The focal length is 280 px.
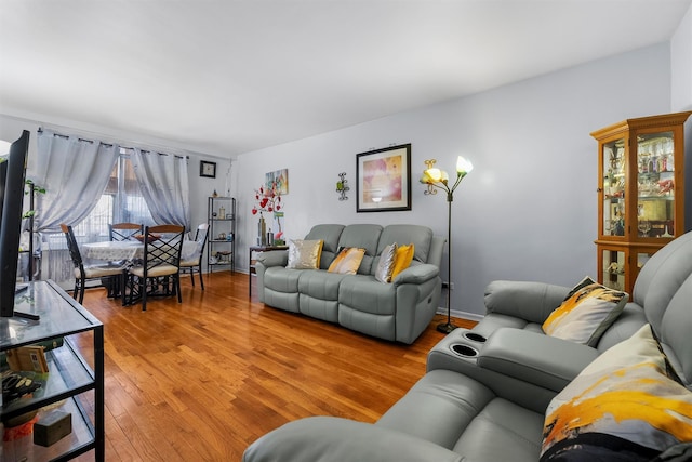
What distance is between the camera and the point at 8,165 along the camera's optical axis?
1.13 m

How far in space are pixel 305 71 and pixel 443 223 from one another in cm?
217

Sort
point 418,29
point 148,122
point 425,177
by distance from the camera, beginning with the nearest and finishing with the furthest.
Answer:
point 418,29 < point 425,177 < point 148,122

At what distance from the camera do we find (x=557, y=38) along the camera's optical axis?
2.16 metres

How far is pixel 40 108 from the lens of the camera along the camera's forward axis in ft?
11.8

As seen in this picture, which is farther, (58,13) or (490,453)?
(58,13)

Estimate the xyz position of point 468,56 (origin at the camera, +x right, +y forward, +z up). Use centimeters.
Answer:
(104, 240, 147)

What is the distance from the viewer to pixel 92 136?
4.32 metres

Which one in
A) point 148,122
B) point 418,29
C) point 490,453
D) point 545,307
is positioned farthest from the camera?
point 148,122

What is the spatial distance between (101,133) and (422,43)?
471 cm

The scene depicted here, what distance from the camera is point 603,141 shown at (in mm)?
2225

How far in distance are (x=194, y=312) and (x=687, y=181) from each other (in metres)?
4.61

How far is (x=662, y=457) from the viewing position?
1.32ft

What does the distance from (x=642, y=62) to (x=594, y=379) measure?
2975mm

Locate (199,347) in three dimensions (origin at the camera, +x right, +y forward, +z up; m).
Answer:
(-1.23, 2.38, -0.98)

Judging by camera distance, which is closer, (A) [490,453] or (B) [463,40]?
(A) [490,453]

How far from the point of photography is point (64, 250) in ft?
13.4

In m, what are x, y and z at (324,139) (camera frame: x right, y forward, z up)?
(-0.33, 4.46, 1.44)

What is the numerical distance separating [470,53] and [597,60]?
45.4 inches

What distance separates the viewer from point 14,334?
3.61 ft

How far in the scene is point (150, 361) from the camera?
213cm

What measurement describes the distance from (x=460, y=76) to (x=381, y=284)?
212 centimetres

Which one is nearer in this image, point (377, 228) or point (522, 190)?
point (522, 190)
